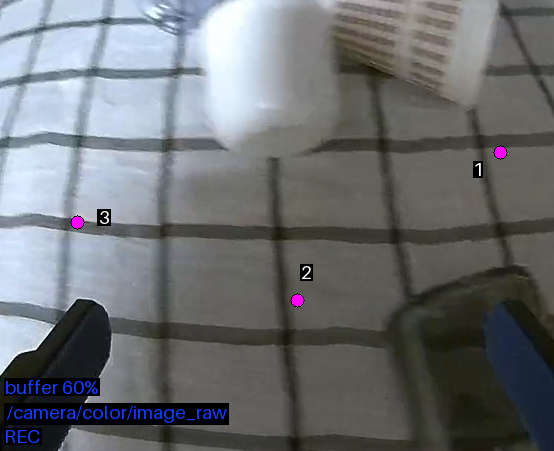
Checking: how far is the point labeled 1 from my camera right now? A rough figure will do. 23 cm
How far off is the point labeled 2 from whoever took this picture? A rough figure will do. 22 cm
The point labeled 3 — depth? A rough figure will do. 24 cm
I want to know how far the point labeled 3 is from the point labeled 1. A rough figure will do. 24 cm
